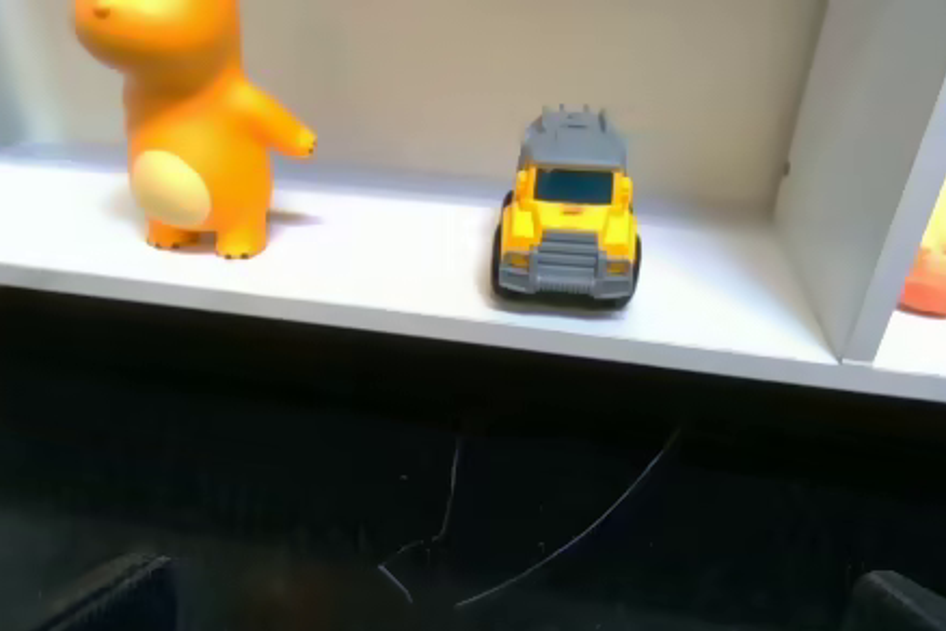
Is it wrong to say that the orange toy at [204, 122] sits right of the yellow toy truck from the camera's point of view?
=> yes
Suppose the frame were flipped horizontally; would the orange toy then be rightward of the yellow toy truck?
=> yes
With image rows numbered from the top starting at zero, is the row number of the yellow toy truck larger than that of the orange toy?
=> yes
